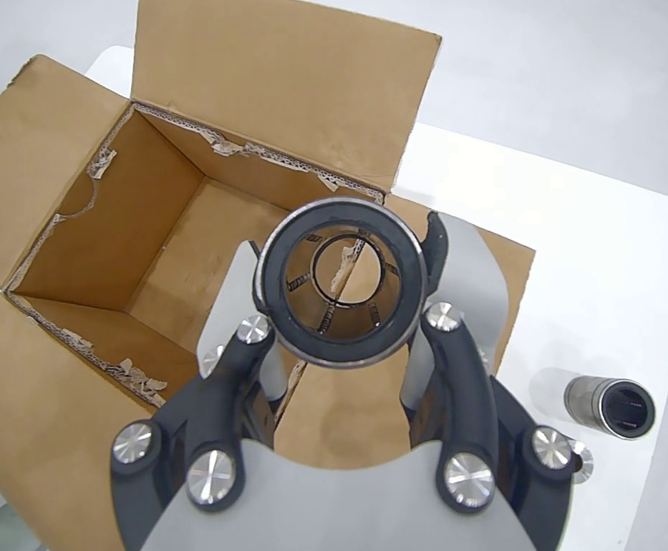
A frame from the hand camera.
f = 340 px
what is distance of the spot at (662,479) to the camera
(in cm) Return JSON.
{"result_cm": 74.6}
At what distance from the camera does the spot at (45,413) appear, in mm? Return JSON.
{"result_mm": 280}
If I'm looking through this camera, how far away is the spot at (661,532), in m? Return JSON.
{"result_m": 0.720}
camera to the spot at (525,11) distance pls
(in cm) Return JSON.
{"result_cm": 117.4}
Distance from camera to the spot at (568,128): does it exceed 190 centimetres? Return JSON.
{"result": false}
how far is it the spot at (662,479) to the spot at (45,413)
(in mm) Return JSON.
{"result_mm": 1182}
